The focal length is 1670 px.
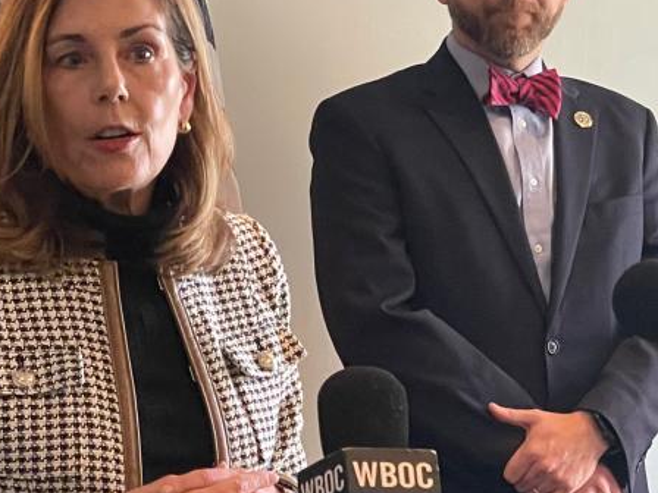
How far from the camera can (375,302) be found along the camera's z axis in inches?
102

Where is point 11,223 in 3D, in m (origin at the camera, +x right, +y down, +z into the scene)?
(-0.31, -0.02, 1.64)

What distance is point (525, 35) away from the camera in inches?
109

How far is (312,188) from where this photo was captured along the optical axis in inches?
109

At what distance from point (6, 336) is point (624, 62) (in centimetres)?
222

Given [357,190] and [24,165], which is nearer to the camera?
[24,165]

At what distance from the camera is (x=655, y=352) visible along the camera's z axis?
263 cm

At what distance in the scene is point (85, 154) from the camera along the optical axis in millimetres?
1673

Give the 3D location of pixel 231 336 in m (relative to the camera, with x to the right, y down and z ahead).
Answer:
(-0.10, 0.09, 1.73)

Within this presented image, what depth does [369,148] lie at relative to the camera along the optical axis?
271 cm

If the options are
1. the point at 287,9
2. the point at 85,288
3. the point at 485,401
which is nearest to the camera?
the point at 85,288

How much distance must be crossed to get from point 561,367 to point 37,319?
3.95 feet

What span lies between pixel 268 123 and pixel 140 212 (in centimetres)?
155

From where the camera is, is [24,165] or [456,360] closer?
[24,165]

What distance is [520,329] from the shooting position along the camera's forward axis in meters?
2.64

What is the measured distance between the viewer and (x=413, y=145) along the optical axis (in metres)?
2.71

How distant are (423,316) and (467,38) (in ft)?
1.77

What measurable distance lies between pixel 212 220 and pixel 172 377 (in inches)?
7.6

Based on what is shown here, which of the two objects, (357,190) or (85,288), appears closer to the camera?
(85,288)

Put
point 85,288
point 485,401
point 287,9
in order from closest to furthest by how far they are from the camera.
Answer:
1. point 85,288
2. point 485,401
3. point 287,9

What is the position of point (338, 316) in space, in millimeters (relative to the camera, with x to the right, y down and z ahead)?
(15, 110, 2639)

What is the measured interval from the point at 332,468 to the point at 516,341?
1614 mm

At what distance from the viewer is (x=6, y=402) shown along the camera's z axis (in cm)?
157
